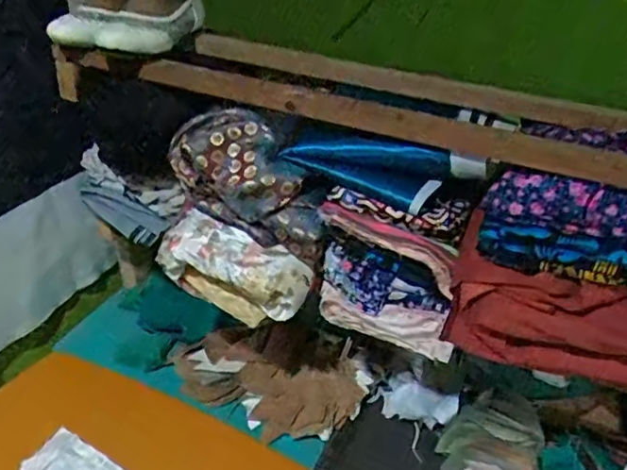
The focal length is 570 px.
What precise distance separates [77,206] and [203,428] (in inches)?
19.02

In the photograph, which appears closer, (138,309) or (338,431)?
(338,431)

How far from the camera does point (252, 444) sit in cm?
74.2

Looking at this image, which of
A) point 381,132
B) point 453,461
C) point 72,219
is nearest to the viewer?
point 381,132

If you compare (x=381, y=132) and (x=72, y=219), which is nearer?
(x=381, y=132)

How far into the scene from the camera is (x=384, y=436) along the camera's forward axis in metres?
0.855

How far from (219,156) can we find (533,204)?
14.33 inches

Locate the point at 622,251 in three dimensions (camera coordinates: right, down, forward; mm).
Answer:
(300, 16, 573)

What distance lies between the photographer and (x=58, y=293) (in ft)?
3.275

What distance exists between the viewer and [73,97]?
80.7cm

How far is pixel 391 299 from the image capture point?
0.710 meters

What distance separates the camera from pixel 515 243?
2.008 ft

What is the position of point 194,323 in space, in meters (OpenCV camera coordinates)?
(-0.221, 0.163, 1.036)

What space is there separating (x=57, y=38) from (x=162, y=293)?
1.673 ft

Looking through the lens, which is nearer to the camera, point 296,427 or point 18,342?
point 296,427

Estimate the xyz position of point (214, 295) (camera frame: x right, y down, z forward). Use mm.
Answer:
(-133, 82, 760)

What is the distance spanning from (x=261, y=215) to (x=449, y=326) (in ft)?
0.841

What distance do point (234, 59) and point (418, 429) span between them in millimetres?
621

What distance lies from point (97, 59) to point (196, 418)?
0.510m

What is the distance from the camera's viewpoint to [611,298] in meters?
0.589

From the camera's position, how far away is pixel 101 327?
101.3 cm

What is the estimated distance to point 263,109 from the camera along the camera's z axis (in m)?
0.699

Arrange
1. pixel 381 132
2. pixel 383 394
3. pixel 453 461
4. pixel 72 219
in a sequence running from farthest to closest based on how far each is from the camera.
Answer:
pixel 72 219
pixel 383 394
pixel 453 461
pixel 381 132
